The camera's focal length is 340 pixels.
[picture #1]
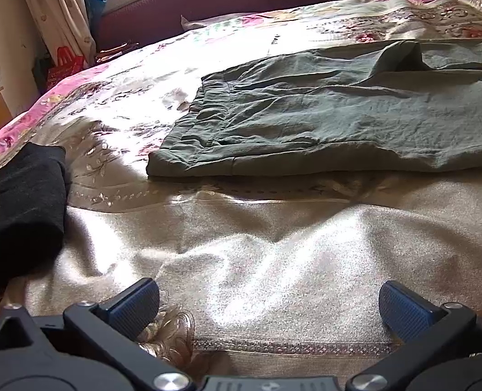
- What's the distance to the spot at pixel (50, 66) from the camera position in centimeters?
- That's 221.8 centimeters.
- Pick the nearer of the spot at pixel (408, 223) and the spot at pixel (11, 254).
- The spot at pixel (408, 223) is the nearer one.
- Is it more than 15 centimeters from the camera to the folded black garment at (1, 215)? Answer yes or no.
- Yes.
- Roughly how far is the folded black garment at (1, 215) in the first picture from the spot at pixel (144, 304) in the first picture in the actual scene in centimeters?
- About 28.0 centimeters apart.
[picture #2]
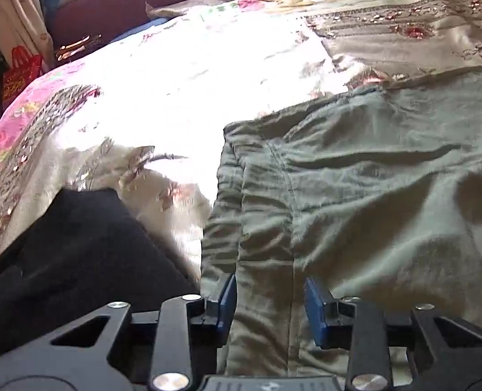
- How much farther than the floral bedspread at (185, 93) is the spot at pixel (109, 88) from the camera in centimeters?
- By about 11.0 centimeters.
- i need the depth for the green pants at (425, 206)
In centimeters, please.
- Maybe 22.6 centimeters.
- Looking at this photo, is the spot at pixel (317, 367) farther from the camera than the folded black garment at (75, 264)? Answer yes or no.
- No.
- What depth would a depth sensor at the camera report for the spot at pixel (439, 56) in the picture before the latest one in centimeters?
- 47.4 centimeters.
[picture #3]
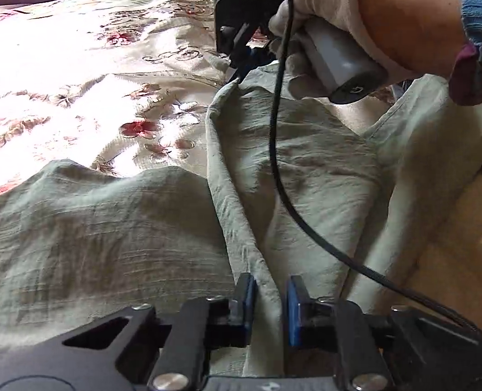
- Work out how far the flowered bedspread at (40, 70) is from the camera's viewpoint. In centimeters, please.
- That's 40.7 centimeters.
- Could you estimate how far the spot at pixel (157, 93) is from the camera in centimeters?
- Somewhere near 35.5 centimeters.
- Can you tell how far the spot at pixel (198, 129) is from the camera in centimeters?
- Maybe 30.1 centimeters.
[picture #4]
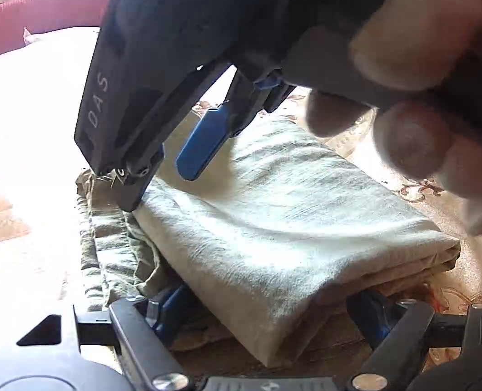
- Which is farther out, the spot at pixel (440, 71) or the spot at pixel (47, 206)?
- The spot at pixel (47, 206) is more distant.
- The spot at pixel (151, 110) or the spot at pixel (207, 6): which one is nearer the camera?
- I'd say the spot at pixel (207, 6).
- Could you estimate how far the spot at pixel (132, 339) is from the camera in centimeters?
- The camera is 7.8 centimeters from the spot at pixel (132, 339).
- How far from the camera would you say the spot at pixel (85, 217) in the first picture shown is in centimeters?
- 31.2 centimeters or so.
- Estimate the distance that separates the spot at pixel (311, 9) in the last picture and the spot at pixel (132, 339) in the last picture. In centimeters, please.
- Somewhere around 9.6 centimeters.
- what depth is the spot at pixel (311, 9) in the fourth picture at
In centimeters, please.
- I'd say 7.6 centimeters.
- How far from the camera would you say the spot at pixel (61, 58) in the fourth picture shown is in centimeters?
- 75.8 centimeters, roughly.
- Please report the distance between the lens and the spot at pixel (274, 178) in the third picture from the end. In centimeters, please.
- Maybe 30.5 centimeters.
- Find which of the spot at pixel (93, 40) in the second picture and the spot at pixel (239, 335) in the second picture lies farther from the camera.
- Looks like the spot at pixel (93, 40) in the second picture.
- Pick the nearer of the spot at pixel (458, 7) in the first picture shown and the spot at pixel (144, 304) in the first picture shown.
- The spot at pixel (144, 304) in the first picture shown is the nearer one.
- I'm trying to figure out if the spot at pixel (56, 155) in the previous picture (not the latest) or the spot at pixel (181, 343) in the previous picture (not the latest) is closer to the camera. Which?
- The spot at pixel (181, 343) in the previous picture (not the latest).
